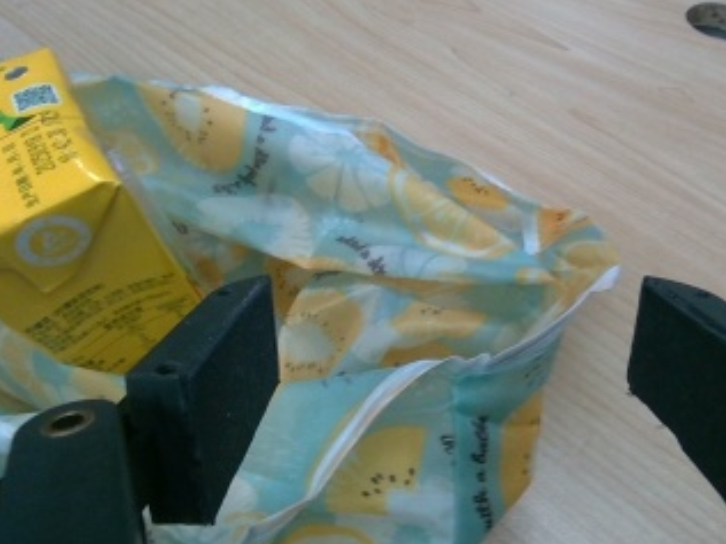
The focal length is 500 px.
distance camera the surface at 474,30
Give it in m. 0.331 metres.
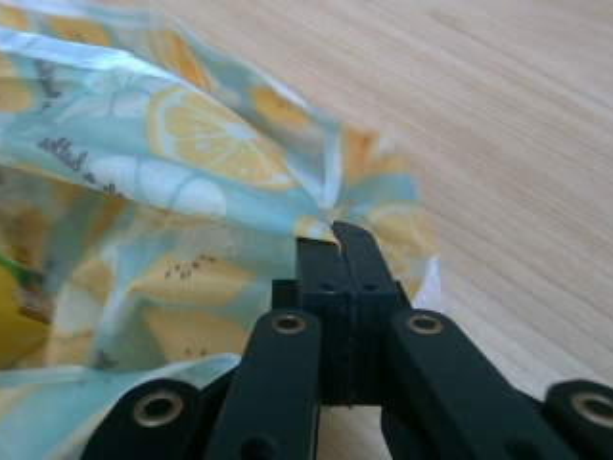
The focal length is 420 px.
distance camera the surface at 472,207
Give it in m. 0.164 metres.
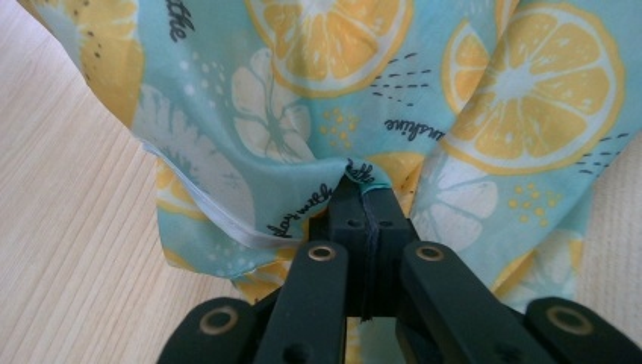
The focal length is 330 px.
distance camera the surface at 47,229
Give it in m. 0.187 metres.
